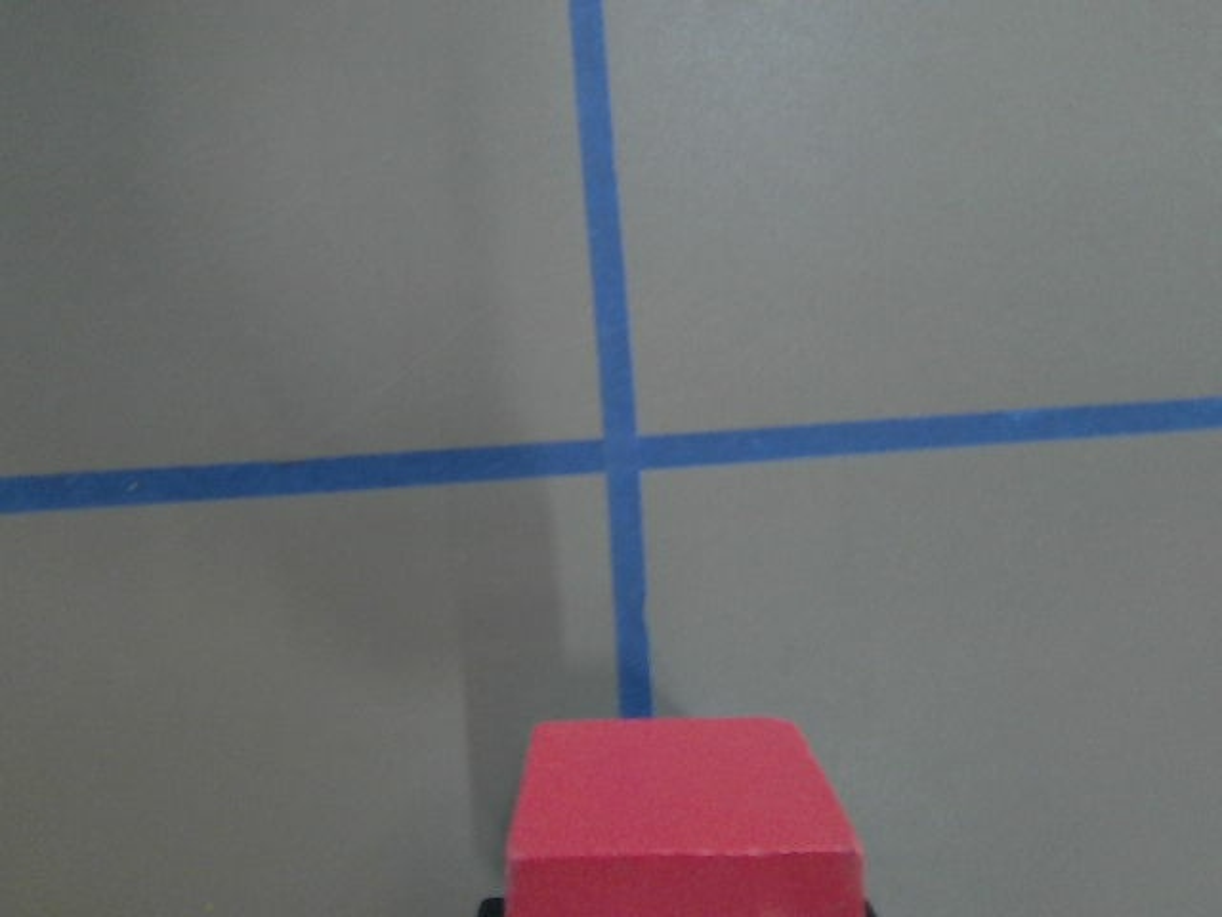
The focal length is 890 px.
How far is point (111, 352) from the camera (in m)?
0.246
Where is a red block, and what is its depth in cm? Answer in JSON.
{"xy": [701, 851], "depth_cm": 14.7}
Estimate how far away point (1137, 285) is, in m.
0.277
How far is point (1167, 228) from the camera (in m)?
0.279
